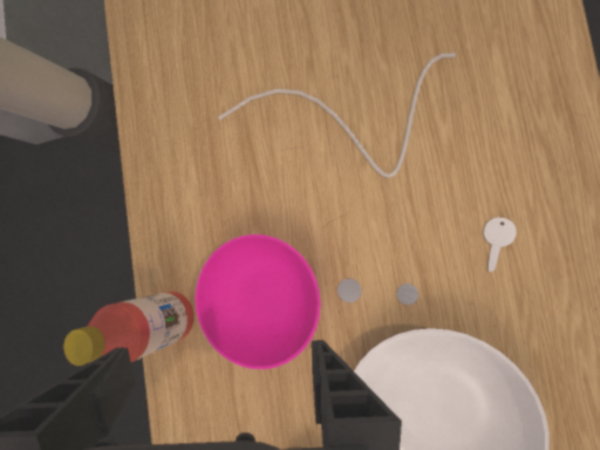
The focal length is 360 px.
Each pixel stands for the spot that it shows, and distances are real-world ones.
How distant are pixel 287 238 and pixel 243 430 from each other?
22.0 centimetres

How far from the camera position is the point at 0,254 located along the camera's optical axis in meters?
1.580

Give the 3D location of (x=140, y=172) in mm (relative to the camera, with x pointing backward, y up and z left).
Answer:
(-453, 65, 200)

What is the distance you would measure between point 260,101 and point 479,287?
0.305m

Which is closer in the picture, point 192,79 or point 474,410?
point 474,410

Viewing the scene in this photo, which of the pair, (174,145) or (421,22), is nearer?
(421,22)

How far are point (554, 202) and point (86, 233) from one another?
1.581 metres

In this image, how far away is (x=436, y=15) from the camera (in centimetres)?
36.8

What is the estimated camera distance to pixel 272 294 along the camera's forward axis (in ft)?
1.301

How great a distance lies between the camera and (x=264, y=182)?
40.9 centimetres

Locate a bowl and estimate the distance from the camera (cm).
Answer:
[258,301], 40.0 cm

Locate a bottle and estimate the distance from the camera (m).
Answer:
(133,327), 0.333 m

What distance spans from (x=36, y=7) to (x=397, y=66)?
126.5 centimetres

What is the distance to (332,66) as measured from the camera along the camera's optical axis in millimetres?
394

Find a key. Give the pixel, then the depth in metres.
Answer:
[498, 238], 0.341 metres

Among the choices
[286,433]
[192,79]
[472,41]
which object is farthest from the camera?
[192,79]

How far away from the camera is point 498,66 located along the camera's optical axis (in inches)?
13.81

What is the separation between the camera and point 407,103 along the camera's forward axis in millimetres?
372

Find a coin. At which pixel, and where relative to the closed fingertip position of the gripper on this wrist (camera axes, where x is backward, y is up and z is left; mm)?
(349,290), offset (-232, -13, -83)

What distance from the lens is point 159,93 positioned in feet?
1.476

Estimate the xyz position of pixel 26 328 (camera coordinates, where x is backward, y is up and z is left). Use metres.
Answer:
(-1.525, -0.438, 1.155)
